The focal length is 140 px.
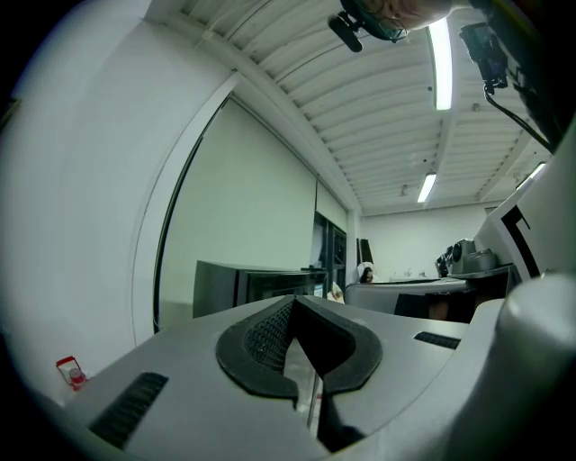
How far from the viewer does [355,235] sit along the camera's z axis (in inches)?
138.35

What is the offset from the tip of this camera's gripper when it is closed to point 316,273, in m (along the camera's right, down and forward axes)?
(0.088, 0.109, 0.371)

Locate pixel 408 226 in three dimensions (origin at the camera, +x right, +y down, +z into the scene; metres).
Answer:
(3.560, -0.081, 3.357)

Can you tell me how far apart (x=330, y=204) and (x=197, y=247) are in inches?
103.39

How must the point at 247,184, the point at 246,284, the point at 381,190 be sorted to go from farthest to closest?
the point at 381,190
the point at 247,184
the point at 246,284

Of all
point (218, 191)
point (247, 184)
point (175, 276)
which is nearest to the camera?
point (175, 276)

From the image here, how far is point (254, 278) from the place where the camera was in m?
0.269

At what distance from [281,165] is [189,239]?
1.367 meters

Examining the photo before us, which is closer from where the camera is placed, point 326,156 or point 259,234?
point 259,234

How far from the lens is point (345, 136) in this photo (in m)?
1.837

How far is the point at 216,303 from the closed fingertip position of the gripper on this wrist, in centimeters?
34.3

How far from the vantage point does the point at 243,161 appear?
1183mm

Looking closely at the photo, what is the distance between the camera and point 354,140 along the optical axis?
187.7 cm

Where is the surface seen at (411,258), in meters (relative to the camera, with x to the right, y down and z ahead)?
(3.486, 0.856, 3.095)

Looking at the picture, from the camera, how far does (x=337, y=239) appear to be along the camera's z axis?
328.5 cm

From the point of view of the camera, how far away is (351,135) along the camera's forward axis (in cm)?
178.9

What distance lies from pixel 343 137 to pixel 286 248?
195.3 centimetres

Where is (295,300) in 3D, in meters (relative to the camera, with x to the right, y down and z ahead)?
(0.004, 0.056, 0.099)

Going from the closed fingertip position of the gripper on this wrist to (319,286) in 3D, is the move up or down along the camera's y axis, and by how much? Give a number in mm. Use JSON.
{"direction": "down", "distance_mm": 170}

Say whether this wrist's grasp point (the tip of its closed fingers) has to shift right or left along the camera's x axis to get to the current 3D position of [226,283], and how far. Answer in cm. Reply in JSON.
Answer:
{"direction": "left", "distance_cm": 16.6}

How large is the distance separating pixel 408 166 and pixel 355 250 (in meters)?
2.345

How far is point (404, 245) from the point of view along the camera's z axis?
329.9 centimetres

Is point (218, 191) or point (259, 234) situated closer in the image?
point (218, 191)

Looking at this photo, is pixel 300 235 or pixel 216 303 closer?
pixel 216 303

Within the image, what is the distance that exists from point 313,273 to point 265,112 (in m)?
1.827

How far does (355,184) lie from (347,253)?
181.3cm

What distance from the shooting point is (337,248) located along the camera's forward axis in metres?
3.264
